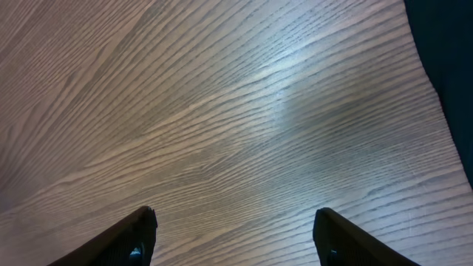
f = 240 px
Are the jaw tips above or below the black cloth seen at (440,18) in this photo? below
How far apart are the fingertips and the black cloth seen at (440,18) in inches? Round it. ~9 in
